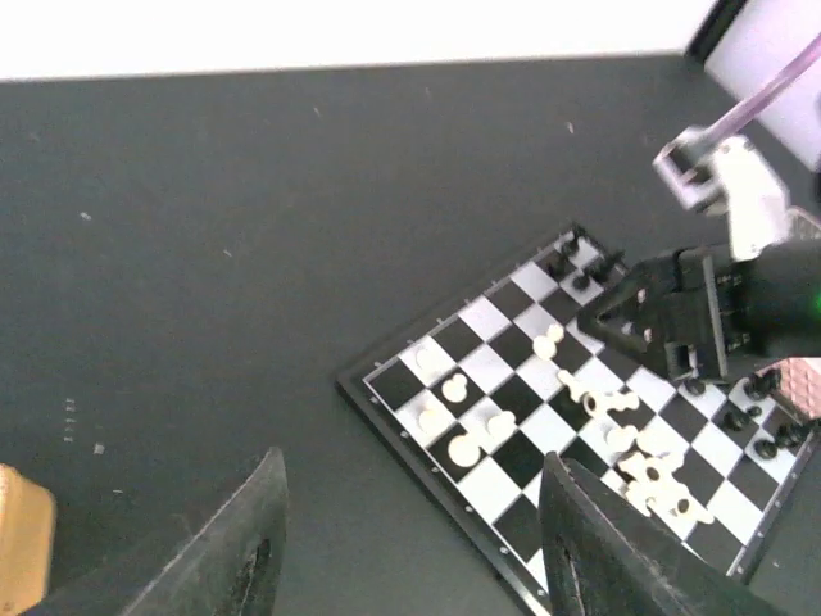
the board located at column 480, row 334 left-right relation to gripper = right
the board located at column 480, row 334 approach depth from fingertips = 11 inches
